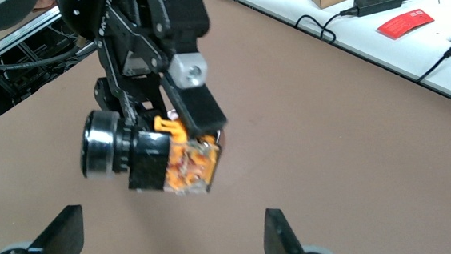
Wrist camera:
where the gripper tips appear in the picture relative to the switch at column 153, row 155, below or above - Below
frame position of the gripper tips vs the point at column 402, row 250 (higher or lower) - Higher
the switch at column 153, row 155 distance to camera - 19 centimeters
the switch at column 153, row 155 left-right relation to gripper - Left
